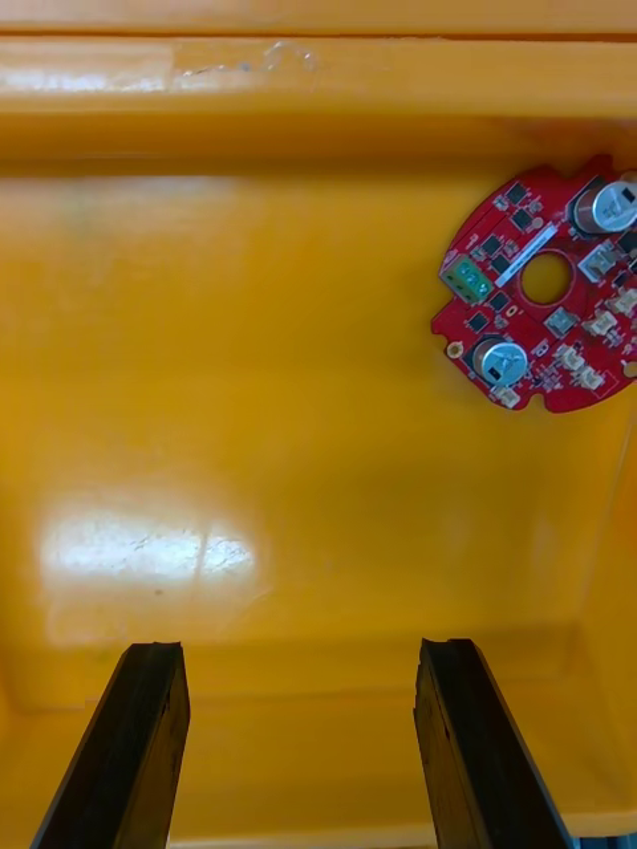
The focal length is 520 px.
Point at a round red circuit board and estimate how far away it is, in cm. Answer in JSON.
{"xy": [544, 293], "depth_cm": 19.7}
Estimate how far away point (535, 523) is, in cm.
24.6
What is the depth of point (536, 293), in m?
0.20
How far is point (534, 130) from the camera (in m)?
0.14
